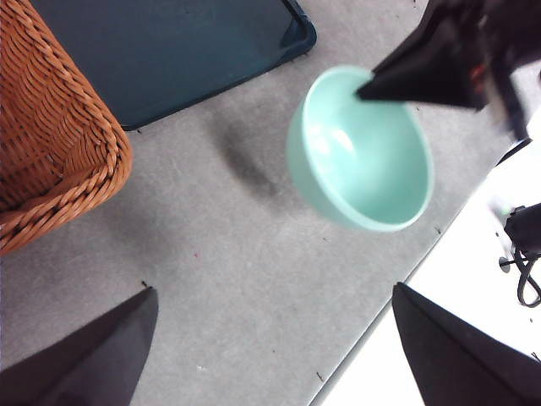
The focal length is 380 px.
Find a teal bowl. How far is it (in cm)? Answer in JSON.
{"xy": [359, 161], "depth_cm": 34.7}
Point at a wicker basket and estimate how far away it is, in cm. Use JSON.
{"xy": [66, 151], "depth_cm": 25.7}
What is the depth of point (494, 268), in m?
0.457
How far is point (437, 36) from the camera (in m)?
0.264
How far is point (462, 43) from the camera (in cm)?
25.1
